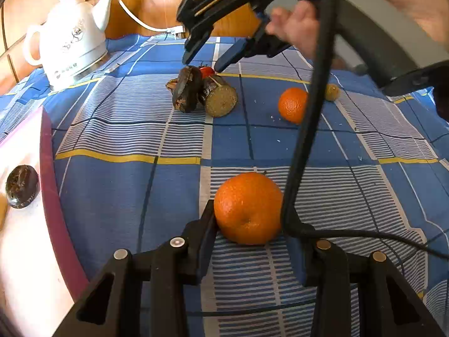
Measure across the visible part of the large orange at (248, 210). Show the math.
Actual size ~ 3.9 cm
Endpoints: (248, 172), (248, 244)
Size in the image = 244 - 172 = 72 px
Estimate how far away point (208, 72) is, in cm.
20.6
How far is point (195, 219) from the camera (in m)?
0.114
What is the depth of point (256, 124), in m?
0.188
